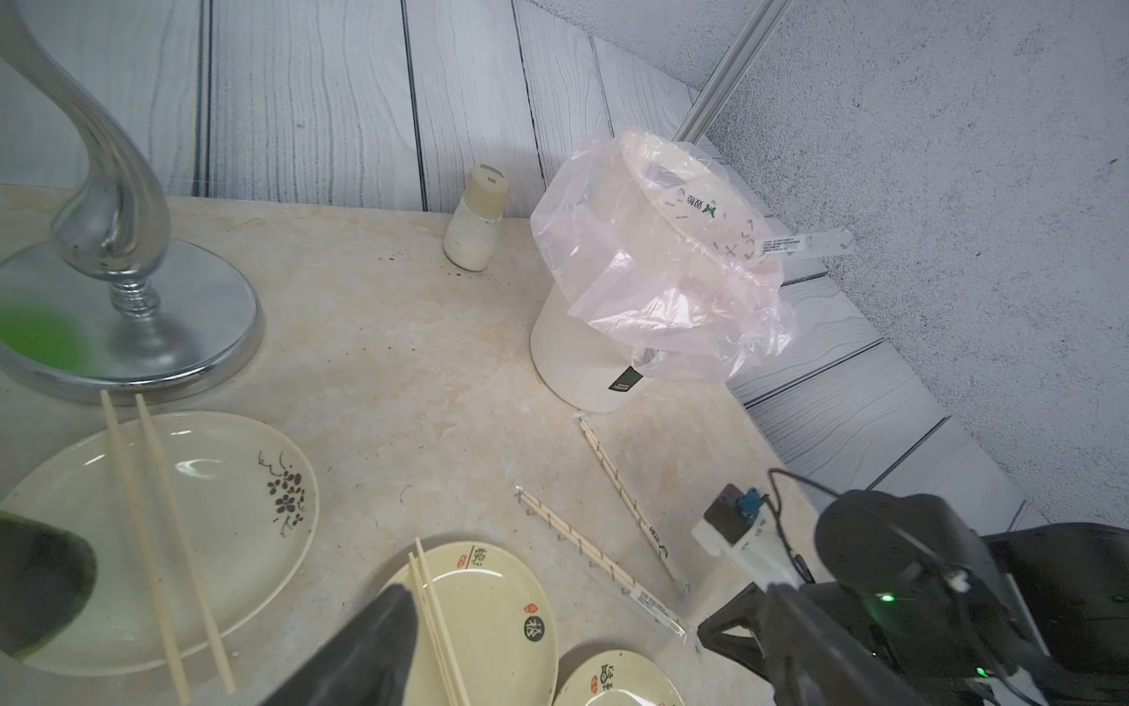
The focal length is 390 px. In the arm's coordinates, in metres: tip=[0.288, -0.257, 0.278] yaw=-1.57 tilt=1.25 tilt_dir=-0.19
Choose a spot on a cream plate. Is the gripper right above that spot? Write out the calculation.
Cream plate: at (244, 469)
Spot straight below the gripper: (388, 696)
Offset right in the picture ≈ -0.139 m
Offset up in the picture ≈ 0.118 m
Picture right, in the arm's axes = (cos(yaw), sin(yaw)) = (cos(-1.57), sin(-1.57)) = (0.001, -1.000)
Picture up, in the arm's axes = (-sin(yaw), cos(yaw)) = (1.000, 0.001)
Move = offset right × picture right + offset up × picture up = -0.139 × (0.001, -1.000) + 0.118 × (1.000, 0.001) = (0.118, 0.139) m
Goal = tip + move = (0.288, -0.257) + (0.118, 0.139) = (0.406, -0.118) m
Length of the move = √(0.118² + 0.139²) = 0.182 m
Lined up (within 0.02 m)? 0.182 ≥ 0.02, so no
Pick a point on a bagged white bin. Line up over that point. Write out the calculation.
Bagged white bin: at (652, 239)
Spot straight below the gripper: (388, 696)
Offset right in the picture ≈ 0.082 m
Offset up in the picture ≈ 0.258 m
Picture right, in the arm's axes = (cos(yaw), sin(yaw)) = (cos(-1.57), sin(-1.57)) = (0.001, -1.000)
Picture up, in the arm's axes = (-sin(yaw), cos(yaw)) = (1.000, 0.001)
Move = offset right × picture right + offset up × picture up = 0.082 × (0.001, -1.000) + 0.258 × (1.000, 0.001) = (0.258, -0.082) m
Goal = tip + move = (0.288, -0.257) + (0.258, -0.082) = (0.546, -0.339) m
Length of the move = √(0.258² + (-0.082)²) = 0.271 m
Lined up before moving (within 0.02 m)? 0.271 ≥ 0.02, so no
